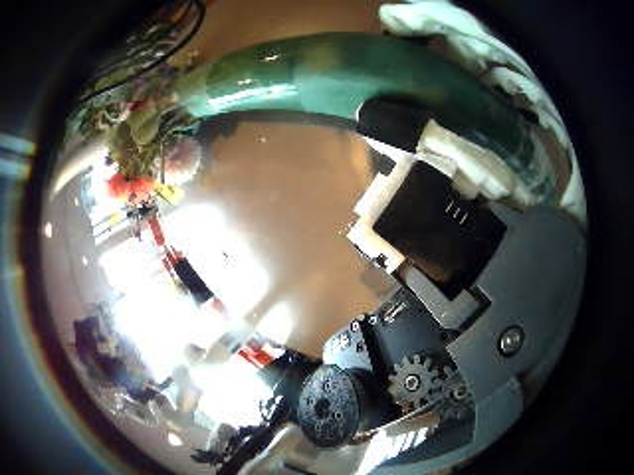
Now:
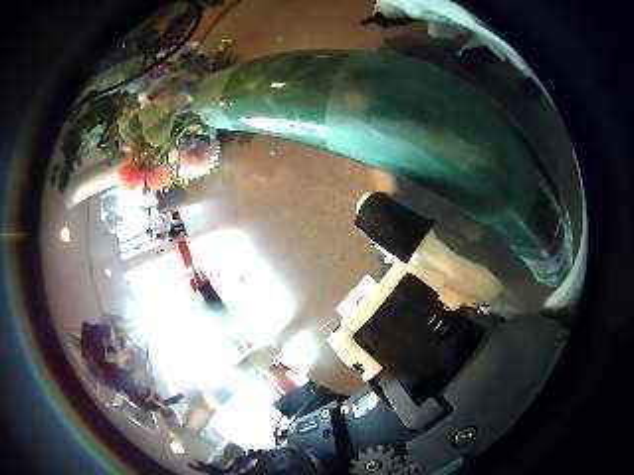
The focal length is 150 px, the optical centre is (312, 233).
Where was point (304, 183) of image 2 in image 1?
[289, 168]
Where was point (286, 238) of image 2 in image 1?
[270, 215]
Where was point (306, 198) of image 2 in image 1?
[290, 182]
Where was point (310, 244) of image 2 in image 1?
[291, 221]
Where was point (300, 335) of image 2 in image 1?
[282, 303]
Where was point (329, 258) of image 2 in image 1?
[308, 233]
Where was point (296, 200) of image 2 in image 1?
[280, 183]
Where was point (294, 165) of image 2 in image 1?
[280, 151]
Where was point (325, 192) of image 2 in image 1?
[307, 179]
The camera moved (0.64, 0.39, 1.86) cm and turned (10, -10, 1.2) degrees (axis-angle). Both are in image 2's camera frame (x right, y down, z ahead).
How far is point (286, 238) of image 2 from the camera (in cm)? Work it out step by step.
Same point in image 1: (270, 215)
Lens distortion: small
Without the rotation = (270, 215) rotated by (-10, 10, -1.2) degrees = (297, 242)
Disparity in x = 297 − 286 = 11 px
Pixels from centre = 297 − 312 = -15 px
Depth = (focal length × move right − pixels from centre × move ahead) ÷ disparity = (150 × 0.64 − (-15) × 1.86) ÷ 11 = (96 − (-27.9)) ÷ 11 = 123.9 ÷ 11 = 11.3 cm
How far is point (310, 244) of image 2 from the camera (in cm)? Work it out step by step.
Same point in image 1: (291, 221)
Lens distortion: small
Without the rotation = (291, 221) rotated by (-10, 10, -1.2) degrees = (317, 247)
Disparity in x = 317 − 310 = 7 px, too small to triangulate
Depth by eye ≈ 10.8 cm
